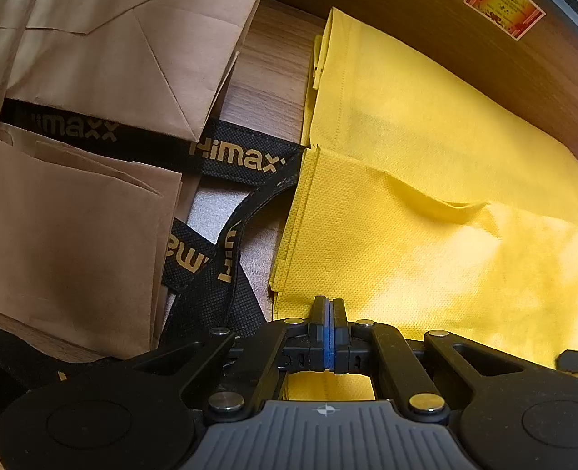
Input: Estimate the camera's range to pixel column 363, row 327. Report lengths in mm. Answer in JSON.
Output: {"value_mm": 112}
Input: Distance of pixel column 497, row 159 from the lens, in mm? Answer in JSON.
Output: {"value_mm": 234}
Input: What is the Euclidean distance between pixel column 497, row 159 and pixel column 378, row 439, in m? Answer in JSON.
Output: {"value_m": 0.258}
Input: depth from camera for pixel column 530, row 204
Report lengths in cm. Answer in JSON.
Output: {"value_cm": 23.0}
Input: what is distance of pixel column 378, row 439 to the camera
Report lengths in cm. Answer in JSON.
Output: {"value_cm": 5.2}
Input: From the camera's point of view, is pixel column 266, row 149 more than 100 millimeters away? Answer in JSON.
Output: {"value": true}
